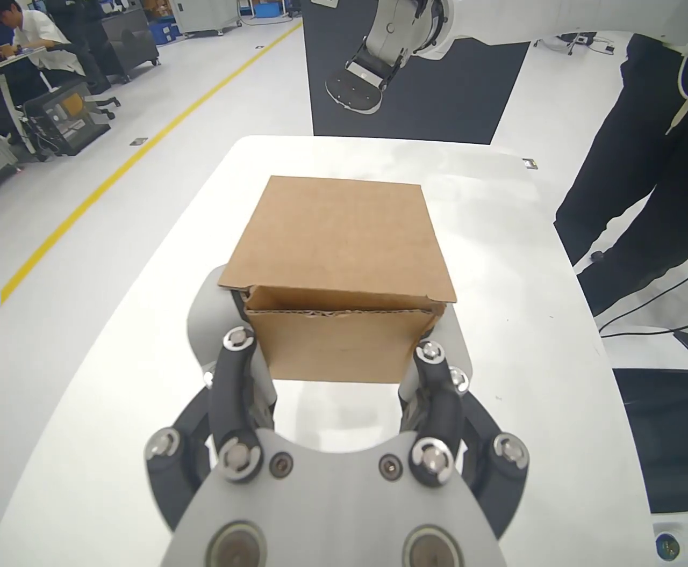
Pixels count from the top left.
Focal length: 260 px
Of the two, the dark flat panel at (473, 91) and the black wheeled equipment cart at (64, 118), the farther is the black wheeled equipment cart.
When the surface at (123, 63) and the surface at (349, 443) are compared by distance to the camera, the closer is the surface at (349, 443).
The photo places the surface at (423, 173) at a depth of 18.2 in.
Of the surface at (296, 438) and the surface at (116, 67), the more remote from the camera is the surface at (116, 67).
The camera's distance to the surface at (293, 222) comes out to 4.5 in.
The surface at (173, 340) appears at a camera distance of 11.9 in.
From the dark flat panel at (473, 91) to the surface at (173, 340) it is 46.0 in.
